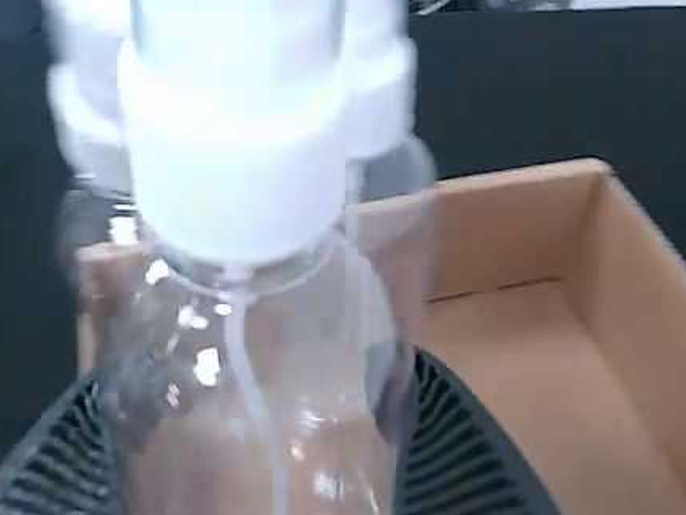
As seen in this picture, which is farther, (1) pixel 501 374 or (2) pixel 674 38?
(2) pixel 674 38

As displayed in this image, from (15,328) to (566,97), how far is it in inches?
9.16

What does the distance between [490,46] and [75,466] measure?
27.8 cm

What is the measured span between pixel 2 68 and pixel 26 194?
0.266 ft

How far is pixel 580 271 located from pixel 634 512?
0.072 meters

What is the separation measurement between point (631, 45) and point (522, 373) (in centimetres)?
18.3

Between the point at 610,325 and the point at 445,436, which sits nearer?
the point at 445,436

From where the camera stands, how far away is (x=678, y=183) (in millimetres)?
277

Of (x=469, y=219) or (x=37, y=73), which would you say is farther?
(x=37, y=73)

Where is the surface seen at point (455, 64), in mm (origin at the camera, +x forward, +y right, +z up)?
(319, 49, 85)

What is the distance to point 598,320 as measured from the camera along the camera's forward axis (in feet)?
0.737

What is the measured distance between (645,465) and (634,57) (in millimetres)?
192

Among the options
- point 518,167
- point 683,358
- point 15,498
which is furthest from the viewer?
point 518,167

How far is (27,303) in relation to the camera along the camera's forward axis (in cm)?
24.1

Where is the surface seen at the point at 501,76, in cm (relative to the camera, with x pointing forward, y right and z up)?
(31.4, 6.8, 7.8)

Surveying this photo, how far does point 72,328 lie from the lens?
0.236m

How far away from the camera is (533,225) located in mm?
217

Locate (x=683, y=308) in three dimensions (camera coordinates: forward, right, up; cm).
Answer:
(18.7, 8.6, -1.3)

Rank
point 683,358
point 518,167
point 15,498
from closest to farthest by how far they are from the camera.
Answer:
point 15,498 → point 683,358 → point 518,167

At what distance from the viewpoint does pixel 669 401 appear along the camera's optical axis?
19.8 cm

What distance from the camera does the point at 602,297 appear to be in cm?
22.1

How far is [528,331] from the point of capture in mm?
231

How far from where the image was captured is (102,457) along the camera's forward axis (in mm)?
103
